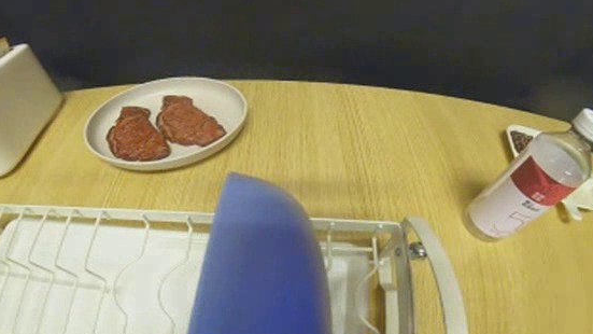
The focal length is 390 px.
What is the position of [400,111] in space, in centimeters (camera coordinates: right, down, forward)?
(13.2, -7.7, 47.3)

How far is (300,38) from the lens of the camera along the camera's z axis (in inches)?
19.70

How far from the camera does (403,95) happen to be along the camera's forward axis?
0.496 m

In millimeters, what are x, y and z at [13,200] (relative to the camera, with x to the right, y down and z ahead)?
(-338, 15, 375)

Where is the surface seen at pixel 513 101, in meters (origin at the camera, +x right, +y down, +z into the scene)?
(0.350, -0.138, 0.528)

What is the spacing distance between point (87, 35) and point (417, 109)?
467 mm

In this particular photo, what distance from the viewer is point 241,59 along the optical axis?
528 millimetres

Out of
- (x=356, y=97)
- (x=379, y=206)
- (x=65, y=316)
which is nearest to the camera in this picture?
(x=65, y=316)

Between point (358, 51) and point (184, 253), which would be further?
point (358, 51)

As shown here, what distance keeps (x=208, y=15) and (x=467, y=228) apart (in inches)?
15.89

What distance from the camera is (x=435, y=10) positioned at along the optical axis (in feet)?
1.444

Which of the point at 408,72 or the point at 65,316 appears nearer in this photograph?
the point at 65,316

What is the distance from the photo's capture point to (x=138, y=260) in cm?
32.9

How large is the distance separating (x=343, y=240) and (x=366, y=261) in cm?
2.6

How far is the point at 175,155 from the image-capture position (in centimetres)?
40.9

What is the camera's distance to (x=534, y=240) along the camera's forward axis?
37.0cm

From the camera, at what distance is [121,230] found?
35.0 centimetres

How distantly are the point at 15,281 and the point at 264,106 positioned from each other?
34.6 centimetres

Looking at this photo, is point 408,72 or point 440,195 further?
point 408,72

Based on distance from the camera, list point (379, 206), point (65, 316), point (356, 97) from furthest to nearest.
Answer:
point (356, 97) > point (379, 206) > point (65, 316)

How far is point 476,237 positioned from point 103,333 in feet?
1.224

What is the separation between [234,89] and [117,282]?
0.828 ft

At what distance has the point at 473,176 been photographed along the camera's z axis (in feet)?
1.365
